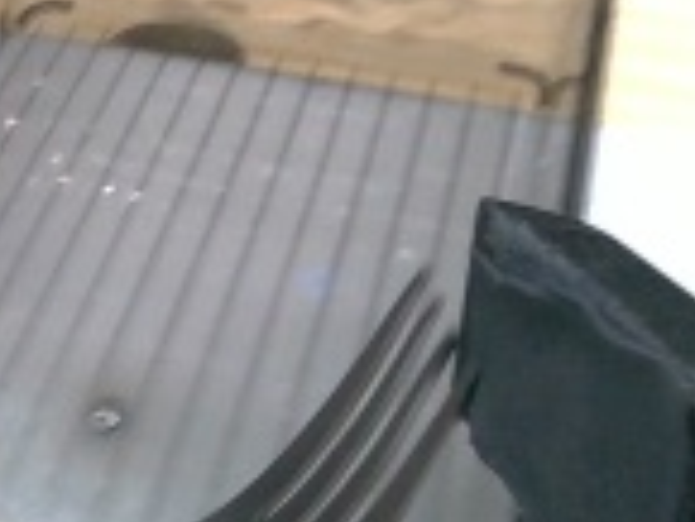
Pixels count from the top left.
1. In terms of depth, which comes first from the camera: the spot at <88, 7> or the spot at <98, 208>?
the spot at <98, 208>
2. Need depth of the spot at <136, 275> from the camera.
238 millimeters
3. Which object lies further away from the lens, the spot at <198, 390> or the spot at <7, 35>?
the spot at <7, 35>
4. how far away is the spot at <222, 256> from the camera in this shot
243 millimeters
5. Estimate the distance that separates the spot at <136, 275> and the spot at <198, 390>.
34 millimeters
